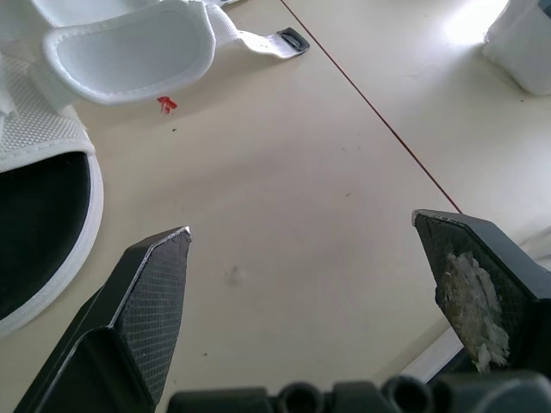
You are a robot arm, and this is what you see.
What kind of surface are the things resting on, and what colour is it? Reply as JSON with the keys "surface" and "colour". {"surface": "smooth flat surface, likely a tabletop", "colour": "off-white"}
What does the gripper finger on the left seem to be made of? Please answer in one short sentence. It seems to be made of black plastic with a textured inner face.
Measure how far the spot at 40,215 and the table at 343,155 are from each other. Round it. 18 cm
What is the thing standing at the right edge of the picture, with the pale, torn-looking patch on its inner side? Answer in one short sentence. It is one of the gripper's black fingers.
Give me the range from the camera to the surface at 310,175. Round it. 22 cm
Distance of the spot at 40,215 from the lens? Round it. 16 cm
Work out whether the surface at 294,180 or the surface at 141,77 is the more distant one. the surface at 294,180
